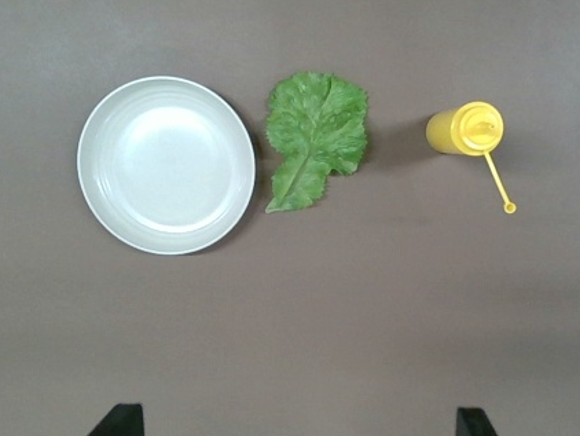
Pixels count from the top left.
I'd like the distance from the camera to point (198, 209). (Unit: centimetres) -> 63.1 centimetres
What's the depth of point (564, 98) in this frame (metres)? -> 0.579 metres
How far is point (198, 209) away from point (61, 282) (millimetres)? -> 195 millimetres
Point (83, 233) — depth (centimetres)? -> 65.6 centimetres
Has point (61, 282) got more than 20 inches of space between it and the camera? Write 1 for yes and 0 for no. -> 1
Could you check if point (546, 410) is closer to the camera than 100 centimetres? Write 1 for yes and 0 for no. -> 1
